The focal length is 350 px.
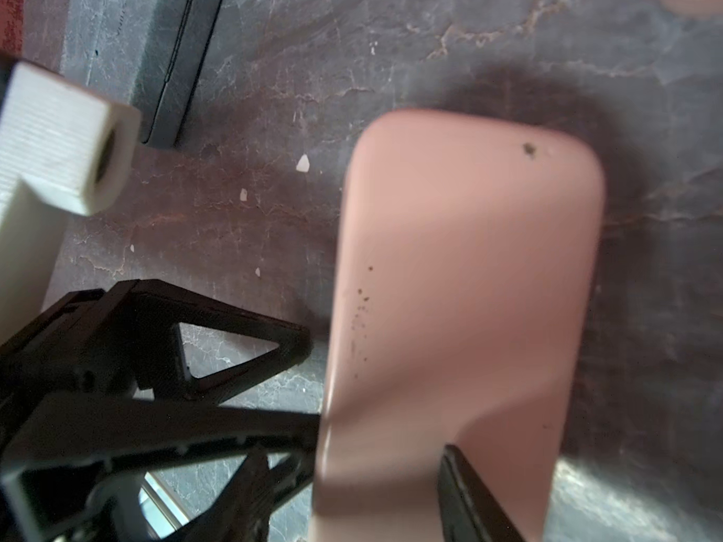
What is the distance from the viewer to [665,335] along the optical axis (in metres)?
0.106

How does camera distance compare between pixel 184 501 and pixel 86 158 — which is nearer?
pixel 86 158

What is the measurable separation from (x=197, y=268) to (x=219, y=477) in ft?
0.425

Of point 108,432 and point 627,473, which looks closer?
point 108,432

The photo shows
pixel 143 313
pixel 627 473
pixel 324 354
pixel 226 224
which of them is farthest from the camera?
pixel 226 224

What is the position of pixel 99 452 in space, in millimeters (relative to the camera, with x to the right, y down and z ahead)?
(-59, 38, 77)

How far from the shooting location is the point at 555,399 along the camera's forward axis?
8.9 centimetres

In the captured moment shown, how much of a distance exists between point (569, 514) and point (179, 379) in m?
0.162

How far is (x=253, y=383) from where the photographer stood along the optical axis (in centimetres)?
17.3

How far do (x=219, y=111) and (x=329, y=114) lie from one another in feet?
0.290

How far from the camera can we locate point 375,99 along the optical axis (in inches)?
6.18

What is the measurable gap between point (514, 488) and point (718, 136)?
0.104 meters

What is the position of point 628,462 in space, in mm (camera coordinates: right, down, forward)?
(83, 55, 112)

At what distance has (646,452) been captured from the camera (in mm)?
109

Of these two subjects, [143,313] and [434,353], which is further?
[143,313]

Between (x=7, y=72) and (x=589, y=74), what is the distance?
0.524 feet

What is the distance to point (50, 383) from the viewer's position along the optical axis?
99 millimetres

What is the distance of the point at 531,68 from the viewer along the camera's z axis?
0.123 m

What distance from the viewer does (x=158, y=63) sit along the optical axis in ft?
0.691

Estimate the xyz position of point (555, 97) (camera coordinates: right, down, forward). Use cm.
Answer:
(6.5, -5.4, 12.0)

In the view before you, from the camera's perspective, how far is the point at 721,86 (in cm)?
9.8

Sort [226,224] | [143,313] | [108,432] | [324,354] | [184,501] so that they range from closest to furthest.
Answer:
[108,432] → [143,313] → [324,354] → [226,224] → [184,501]

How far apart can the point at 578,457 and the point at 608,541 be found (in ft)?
0.081
